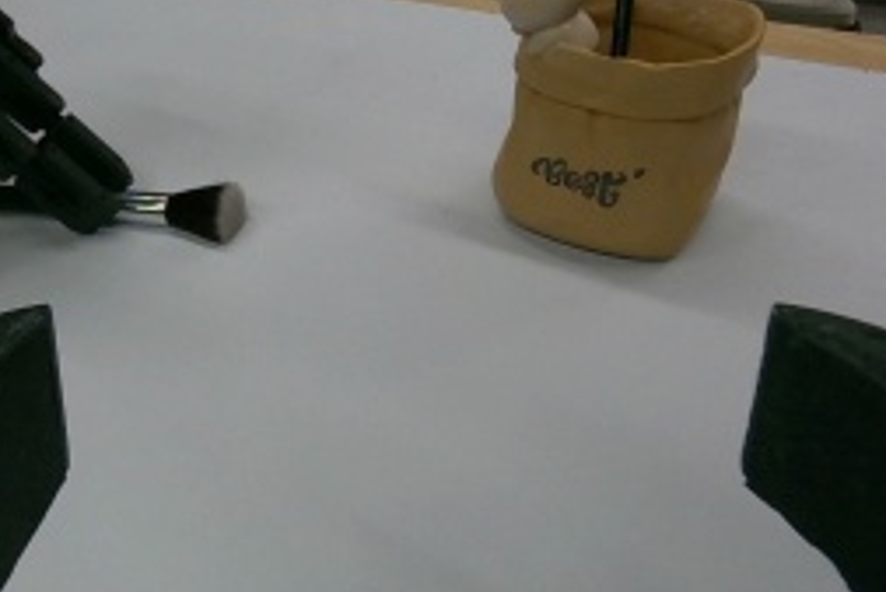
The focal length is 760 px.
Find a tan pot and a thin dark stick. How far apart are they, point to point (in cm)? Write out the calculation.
Tan pot: at (618, 148), depth ≈ 24.9 cm
Thin dark stick: at (621, 15), depth ≈ 27.2 cm
Difference in the image plane ≈ 5.3 cm
Depth difference = 27.2 − 24.9 = 2.3 cm
Distance = √(difference in the image plane² + depth difference²) = √(5.3² + 2.3²) = 5.8 cm
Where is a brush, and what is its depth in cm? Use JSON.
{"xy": [204, 208], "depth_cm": 30.6}
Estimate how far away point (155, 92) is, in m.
0.433
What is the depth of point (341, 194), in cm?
33.2
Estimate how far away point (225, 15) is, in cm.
51.6
